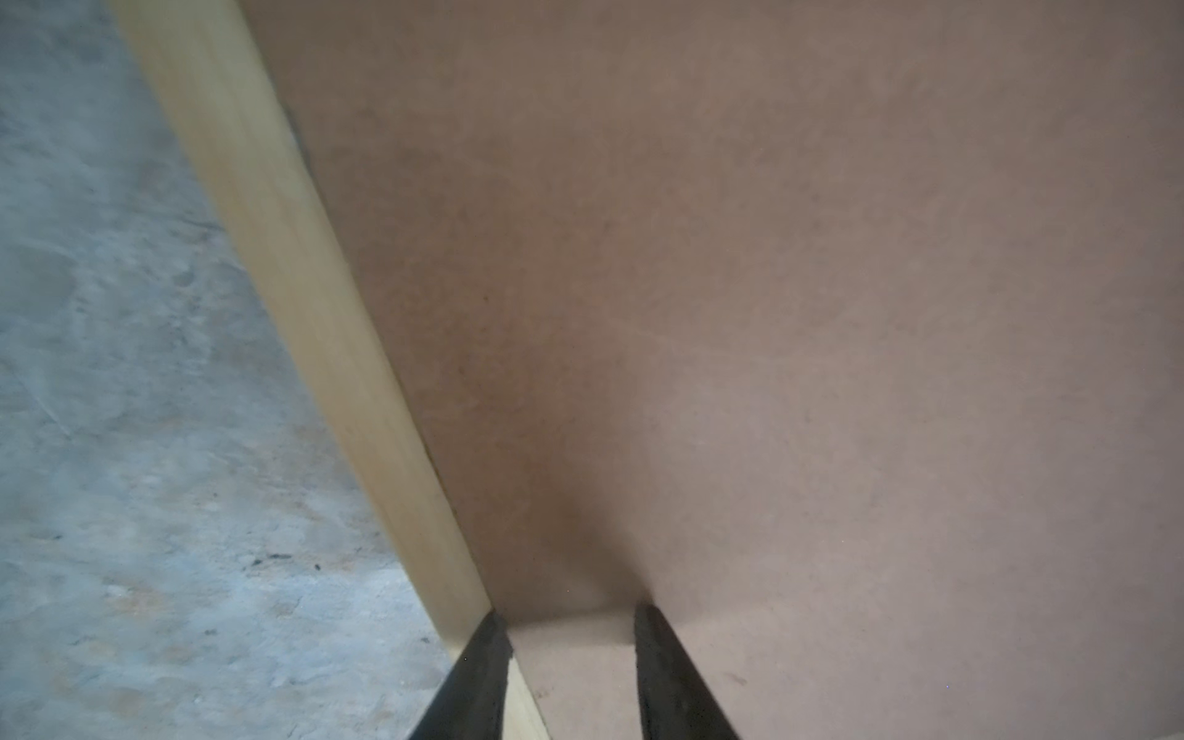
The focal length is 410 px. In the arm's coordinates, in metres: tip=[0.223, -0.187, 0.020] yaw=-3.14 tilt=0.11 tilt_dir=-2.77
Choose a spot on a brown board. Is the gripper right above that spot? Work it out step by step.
Brown board: pixel (766, 263)
Going straight down, the gripper lands at: (566, 604)
Error right in the picture ≈ 0.032 m
Error up in the picture ≈ 0.076 m
Picture right, in the arm's axes = (cos(yaw), sin(yaw)) = (cos(-3.14), sin(-3.14)) = (-1.000, -0.002)
Picture up, in the arm's axes = (-sin(yaw), cos(yaw)) = (0.002, -1.000)
Move = error right × picture right + error up × picture up = 0.032 × (-1.000, -0.002) + 0.076 × (0.002, -1.000) = (-0.032, -0.076) m
Goal = tip + move = (0.223, -0.187) + (-0.032, -0.076) = (0.191, -0.263) m
Length of the move = √((-0.032)² + (-0.076)²) = 0.082 m
Lined up (within 0.02 m)? 0.082 ≥ 0.02, so no
